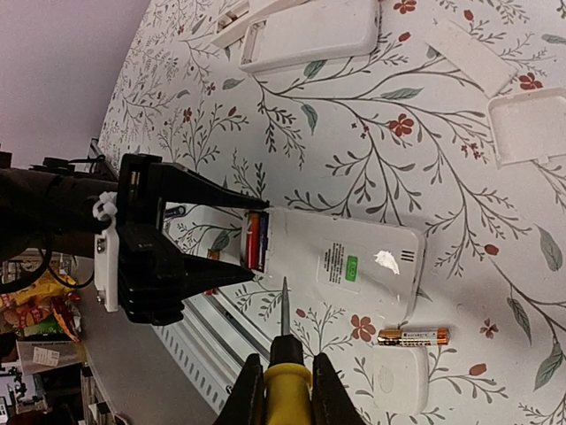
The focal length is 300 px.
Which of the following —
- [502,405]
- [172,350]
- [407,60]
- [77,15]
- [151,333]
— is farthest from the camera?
[77,15]

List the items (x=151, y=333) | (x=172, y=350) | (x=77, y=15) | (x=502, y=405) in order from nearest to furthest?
(x=502, y=405), (x=172, y=350), (x=151, y=333), (x=77, y=15)

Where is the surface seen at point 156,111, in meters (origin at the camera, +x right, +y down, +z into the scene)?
(-0.179, -0.139, 0.379)

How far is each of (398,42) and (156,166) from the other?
0.178 m

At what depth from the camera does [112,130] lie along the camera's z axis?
0.496 meters

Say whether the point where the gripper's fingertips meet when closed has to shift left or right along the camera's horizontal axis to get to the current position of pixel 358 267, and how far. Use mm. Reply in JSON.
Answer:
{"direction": "right", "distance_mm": 42}

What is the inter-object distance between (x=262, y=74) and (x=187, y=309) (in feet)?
0.814

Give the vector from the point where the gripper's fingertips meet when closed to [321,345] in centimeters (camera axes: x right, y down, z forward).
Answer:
(2.5, 4.3, 10.6)

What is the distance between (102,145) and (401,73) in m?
0.577

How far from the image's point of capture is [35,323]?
57.0 cm

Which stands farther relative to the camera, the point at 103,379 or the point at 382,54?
the point at 103,379

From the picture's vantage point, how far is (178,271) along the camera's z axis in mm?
112

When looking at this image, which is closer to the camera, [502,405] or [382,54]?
[502,405]

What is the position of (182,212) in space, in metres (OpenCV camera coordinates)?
(-0.109, 0.002, 0.311)

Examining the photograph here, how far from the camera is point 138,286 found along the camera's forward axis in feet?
0.336

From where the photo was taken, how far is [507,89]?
13.2 centimetres

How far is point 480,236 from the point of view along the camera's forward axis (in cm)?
14.2

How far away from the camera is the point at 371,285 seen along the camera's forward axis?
167mm

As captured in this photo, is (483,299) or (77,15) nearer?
(483,299)

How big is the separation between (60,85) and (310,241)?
637 millimetres

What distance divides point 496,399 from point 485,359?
29 mm

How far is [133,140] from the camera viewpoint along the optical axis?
0.420 metres

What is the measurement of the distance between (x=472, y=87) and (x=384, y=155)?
7.2cm

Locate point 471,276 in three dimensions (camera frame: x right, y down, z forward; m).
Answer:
(0.104, 0.036, 0.143)

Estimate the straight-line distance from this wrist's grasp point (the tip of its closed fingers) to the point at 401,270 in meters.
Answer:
0.090

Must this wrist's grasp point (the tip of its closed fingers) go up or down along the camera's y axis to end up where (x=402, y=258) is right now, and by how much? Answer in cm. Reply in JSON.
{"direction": "up", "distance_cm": 2.6}

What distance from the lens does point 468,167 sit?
148mm
